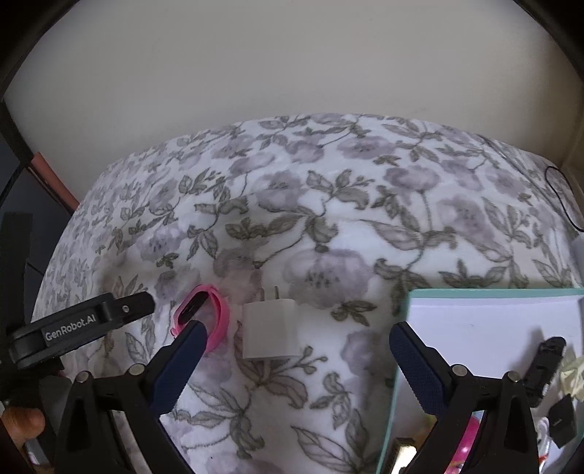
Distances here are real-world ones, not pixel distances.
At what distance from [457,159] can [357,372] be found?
0.290m

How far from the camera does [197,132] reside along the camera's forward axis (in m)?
0.405

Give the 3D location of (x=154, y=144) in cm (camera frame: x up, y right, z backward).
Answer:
(30.3, -38.1, -46.0)

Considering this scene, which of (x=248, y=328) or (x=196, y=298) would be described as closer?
(x=248, y=328)

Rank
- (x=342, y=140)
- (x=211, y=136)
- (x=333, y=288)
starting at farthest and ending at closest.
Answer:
(x=211, y=136)
(x=342, y=140)
(x=333, y=288)

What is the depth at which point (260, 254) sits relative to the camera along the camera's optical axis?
213 millimetres

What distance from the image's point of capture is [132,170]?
413 millimetres

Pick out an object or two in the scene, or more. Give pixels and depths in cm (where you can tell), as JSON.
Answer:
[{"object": "plain cream wall", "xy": [292, 66], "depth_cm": 27.1}, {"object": "white charger plug", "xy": [270, 330], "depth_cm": 15.1}, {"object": "pink watch band", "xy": [214, 314]}, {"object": "teal-edged box", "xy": [485, 317]}]

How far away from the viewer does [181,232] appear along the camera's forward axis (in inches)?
9.91

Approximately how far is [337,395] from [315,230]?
0.474 ft

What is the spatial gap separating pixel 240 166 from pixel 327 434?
32.5cm

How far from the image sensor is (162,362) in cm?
6.8

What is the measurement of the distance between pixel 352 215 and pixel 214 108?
37.6 cm

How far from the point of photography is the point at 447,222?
0.187m

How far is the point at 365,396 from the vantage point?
136 millimetres

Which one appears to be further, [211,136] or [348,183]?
[211,136]

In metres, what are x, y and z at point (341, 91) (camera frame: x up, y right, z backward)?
(0.276, 0.076, -0.293)

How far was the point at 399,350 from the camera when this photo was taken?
0.092m
